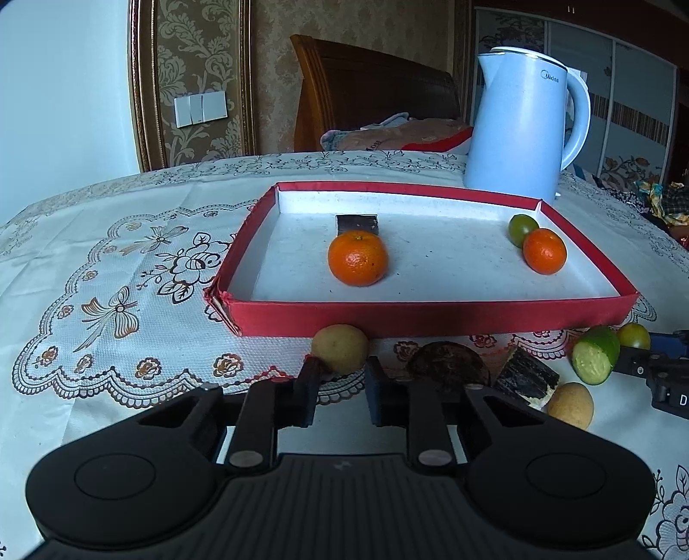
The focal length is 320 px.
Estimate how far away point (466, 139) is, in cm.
147.8
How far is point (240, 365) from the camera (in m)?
0.173
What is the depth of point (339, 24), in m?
1.090
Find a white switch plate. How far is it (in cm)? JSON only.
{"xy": [214, 104], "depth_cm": 79.4}
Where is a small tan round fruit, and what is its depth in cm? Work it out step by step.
Position in the image: (340, 346)
Opposite edges: (327, 365), (356, 328)
Size in the image = √((356 - 327)² + (365 - 328)²) = 47 px
Real size ≈ 2.5 cm
Distance from the camera = focal length × real size / size in the image = 320 × 2.5 / 47 = 17.0 cm
